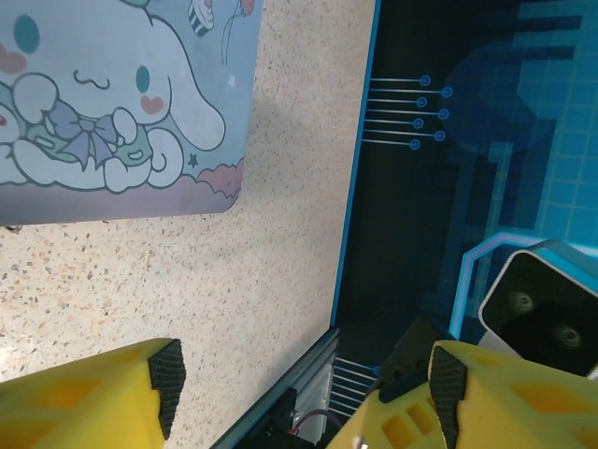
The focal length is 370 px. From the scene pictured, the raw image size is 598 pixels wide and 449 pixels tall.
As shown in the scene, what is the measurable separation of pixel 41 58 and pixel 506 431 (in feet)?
0.419

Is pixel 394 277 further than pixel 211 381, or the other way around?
pixel 394 277

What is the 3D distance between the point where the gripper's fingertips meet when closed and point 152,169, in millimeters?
82

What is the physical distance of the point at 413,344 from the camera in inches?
7.11

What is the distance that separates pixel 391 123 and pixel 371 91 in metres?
0.073

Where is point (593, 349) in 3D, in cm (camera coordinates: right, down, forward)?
(10.3, 4.4, 12.6)

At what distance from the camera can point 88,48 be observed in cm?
9.9

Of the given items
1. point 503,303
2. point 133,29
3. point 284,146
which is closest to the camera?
point 133,29

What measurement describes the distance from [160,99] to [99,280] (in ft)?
0.407

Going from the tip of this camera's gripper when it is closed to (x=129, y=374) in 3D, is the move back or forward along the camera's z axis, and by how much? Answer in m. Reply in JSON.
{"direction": "back", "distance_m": 0.022}

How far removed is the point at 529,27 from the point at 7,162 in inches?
28.05

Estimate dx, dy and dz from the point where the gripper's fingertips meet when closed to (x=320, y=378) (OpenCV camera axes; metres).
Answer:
(0.039, 0.248, 0.571)

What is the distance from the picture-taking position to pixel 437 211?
0.641 m

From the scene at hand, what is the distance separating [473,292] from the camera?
62.5 centimetres

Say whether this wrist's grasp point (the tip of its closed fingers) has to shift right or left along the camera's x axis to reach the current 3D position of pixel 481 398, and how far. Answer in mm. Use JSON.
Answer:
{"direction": "right", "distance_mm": 34}

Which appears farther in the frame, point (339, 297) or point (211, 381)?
point (339, 297)

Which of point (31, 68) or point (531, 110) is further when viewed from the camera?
point (531, 110)

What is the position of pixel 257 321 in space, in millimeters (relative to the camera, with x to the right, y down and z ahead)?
(-45, 105, 391)

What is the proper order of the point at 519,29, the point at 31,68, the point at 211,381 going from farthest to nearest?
the point at 519,29
the point at 211,381
the point at 31,68

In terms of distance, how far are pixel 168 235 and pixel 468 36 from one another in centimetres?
60.9

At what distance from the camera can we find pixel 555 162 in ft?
1.857

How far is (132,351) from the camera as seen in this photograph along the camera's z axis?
8.2 cm

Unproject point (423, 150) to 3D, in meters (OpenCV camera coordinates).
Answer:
(0.221, -0.131, 0.643)

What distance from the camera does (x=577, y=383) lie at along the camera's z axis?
6.8cm

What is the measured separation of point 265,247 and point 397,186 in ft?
1.207

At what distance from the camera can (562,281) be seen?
0.427 feet

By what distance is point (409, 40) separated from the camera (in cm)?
64.1
